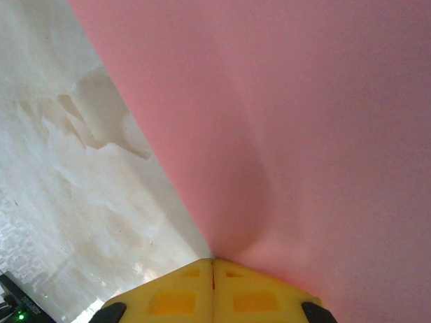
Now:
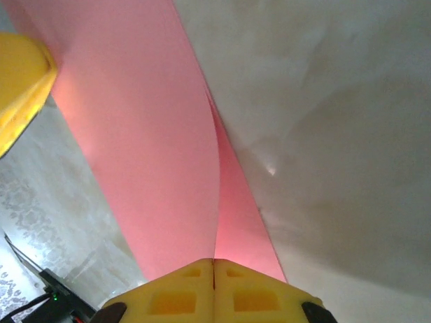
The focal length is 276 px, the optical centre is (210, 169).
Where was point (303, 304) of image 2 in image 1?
on the gripper
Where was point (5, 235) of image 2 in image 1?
out of view
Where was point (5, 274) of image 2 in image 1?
out of view
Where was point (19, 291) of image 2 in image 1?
out of view
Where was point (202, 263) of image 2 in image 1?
on the gripper
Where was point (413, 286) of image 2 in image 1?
out of view
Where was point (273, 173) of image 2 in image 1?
moved
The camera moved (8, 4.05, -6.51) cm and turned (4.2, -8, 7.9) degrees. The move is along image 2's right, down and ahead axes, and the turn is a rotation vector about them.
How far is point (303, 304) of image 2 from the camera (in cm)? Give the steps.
Same point in image 1: it moves with the camera, so can't triangulate
Depth by eye ≈ 6.2 cm
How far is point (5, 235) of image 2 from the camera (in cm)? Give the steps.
Same point in image 1: out of view, so can't triangulate
Depth by eye ≈ 62.4 cm
